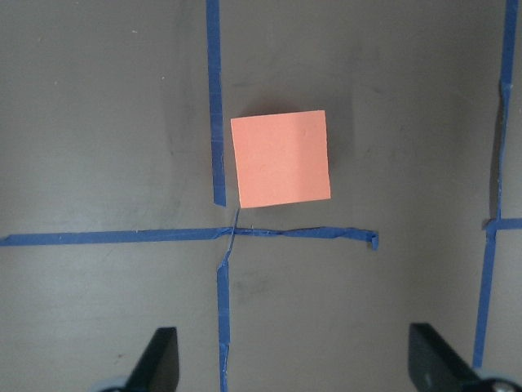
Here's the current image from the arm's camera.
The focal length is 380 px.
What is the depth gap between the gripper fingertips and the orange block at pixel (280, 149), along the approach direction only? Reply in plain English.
Measured along the approach axis, the fingertips are short of the orange block at pixel (280, 149) by 94 mm.
